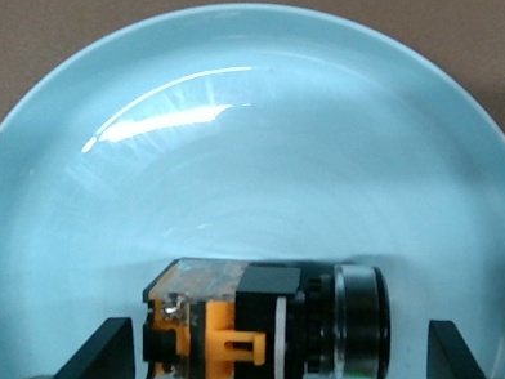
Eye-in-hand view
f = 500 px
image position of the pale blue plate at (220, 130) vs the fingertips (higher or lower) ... Higher.
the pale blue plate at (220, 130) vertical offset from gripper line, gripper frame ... 7.1 cm up.
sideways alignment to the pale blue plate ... 1.8 cm left.
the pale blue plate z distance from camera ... 15.6 cm.
